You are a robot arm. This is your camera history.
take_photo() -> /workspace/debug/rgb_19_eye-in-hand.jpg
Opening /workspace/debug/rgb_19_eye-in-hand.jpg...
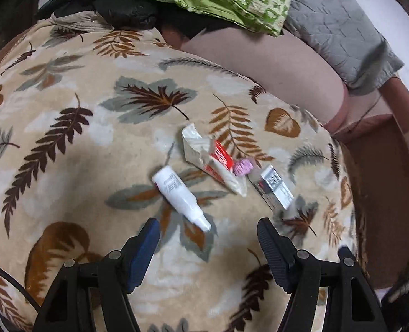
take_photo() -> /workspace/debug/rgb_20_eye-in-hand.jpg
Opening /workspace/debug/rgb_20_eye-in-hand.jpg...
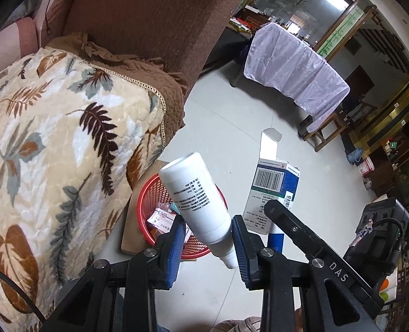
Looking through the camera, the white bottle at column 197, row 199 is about 9.8 cm away.
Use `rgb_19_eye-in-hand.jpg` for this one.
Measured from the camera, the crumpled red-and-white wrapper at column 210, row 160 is 22.1 cm away.
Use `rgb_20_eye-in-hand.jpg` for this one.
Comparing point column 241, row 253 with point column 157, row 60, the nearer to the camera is point column 241, row 253.
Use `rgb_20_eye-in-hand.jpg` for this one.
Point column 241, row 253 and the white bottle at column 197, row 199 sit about 4.0 cm from each other.
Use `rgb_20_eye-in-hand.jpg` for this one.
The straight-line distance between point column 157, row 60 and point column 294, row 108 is 211.5 cm.
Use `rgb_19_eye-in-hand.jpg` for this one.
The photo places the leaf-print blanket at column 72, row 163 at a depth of 17.4 cm.
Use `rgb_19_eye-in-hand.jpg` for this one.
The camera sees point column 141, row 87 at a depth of 27.3 cm.
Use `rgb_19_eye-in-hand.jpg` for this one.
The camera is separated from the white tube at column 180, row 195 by 20.3 cm.
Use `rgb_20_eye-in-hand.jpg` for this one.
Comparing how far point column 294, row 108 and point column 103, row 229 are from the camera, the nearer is point column 103, row 229.
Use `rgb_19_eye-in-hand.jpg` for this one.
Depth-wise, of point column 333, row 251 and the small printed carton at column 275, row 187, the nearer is the small printed carton at column 275, row 187.
